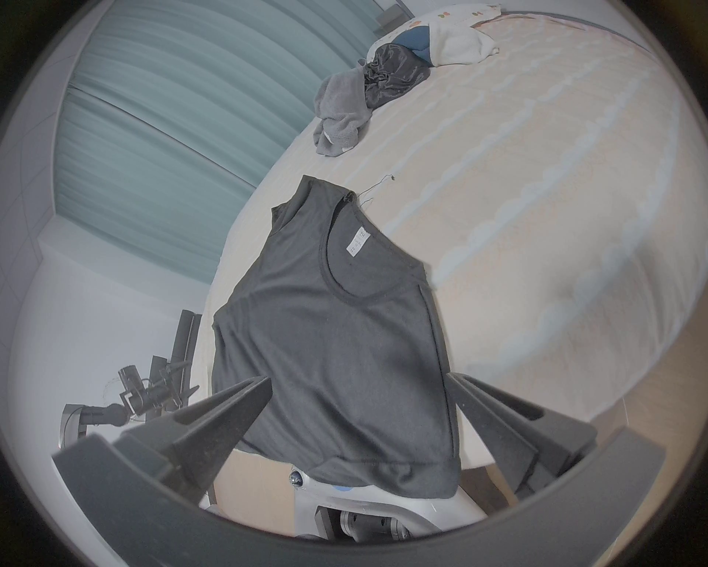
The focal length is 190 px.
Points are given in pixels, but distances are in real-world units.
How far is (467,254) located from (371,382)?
4.87 inches

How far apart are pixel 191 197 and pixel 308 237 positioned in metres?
1.88

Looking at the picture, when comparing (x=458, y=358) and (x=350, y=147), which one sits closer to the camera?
(x=458, y=358)

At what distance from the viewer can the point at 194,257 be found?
6.172ft

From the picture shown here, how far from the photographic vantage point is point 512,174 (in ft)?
0.38

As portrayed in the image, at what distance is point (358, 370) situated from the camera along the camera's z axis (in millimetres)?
155

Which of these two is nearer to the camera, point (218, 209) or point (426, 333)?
point (426, 333)

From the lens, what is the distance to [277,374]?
22.9 cm

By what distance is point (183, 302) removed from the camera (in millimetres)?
1912

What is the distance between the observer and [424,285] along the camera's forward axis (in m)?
0.14

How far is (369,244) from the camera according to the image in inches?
7.90

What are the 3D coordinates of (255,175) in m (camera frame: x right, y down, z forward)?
(-0.812, -0.906, 1.345)

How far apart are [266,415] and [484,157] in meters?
0.39

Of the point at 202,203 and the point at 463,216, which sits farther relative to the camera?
the point at 202,203

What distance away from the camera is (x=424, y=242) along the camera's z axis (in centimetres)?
15.9

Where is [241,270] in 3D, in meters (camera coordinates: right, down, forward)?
(-0.348, -0.045, 0.543)

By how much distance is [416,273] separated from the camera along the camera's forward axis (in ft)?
0.50

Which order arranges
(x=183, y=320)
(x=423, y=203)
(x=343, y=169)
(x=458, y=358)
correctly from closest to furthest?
(x=458, y=358) → (x=423, y=203) → (x=343, y=169) → (x=183, y=320)

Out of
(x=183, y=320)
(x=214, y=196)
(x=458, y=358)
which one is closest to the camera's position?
(x=458, y=358)

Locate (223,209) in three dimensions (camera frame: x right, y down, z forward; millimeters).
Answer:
(-1223, -706, 1511)

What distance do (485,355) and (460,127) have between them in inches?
9.64

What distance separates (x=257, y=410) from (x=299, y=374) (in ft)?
0.45

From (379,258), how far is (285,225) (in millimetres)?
274
